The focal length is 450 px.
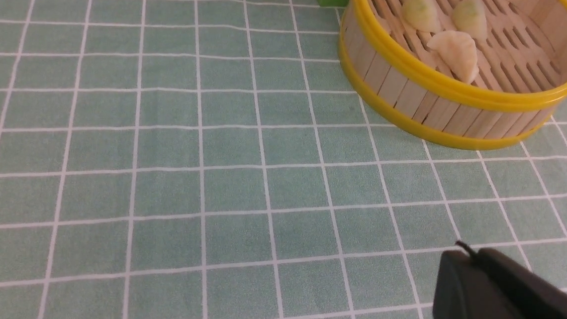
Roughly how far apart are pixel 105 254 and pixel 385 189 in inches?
8.54

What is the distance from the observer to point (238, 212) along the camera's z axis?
1.102 feet

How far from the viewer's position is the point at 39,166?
1.097ft

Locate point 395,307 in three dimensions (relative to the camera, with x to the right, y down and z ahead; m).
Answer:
(0.079, 0.104, 0.312)

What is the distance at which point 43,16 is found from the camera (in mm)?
423

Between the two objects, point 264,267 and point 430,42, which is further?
point 430,42

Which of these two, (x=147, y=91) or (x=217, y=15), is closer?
(x=147, y=91)

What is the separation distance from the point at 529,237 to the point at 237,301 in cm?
24.4

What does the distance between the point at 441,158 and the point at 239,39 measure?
223 millimetres

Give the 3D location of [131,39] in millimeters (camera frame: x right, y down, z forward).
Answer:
(-140, -111, 424)

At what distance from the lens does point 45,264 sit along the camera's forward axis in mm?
295

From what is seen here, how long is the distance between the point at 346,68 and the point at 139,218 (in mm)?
236

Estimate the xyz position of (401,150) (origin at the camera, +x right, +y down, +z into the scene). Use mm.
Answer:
(104, -8, 396)

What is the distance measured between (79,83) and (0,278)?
170 millimetres

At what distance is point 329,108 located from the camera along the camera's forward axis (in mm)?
411

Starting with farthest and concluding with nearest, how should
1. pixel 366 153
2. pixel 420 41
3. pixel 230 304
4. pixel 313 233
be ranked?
pixel 420 41 > pixel 366 153 > pixel 313 233 > pixel 230 304

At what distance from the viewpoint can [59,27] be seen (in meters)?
0.418

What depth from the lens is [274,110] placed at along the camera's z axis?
400 mm

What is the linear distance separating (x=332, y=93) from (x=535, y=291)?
1.126 feet

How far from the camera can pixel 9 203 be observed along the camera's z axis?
31.5cm

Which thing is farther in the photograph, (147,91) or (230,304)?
(147,91)

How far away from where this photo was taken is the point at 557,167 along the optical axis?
0.415 meters

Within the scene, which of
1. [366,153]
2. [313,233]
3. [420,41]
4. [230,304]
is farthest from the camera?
[420,41]
